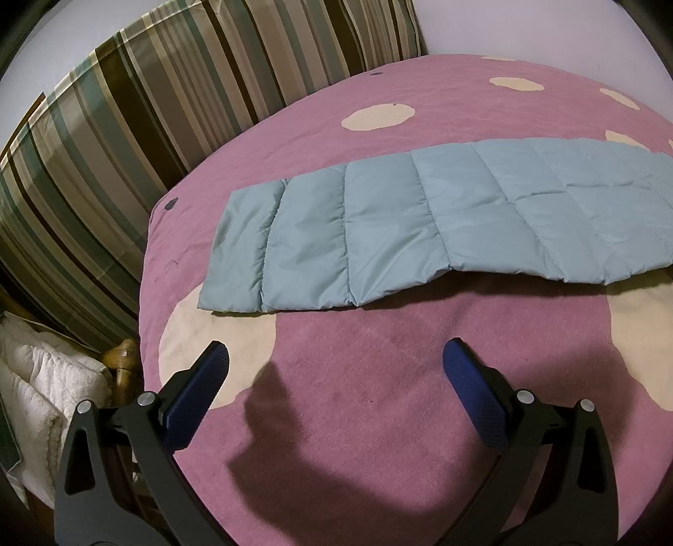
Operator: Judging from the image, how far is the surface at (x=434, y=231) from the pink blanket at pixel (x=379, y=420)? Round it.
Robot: About 9 cm
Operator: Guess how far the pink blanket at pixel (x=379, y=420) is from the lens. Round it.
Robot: About 9 cm
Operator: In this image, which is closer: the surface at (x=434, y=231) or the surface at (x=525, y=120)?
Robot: The surface at (x=434, y=231)
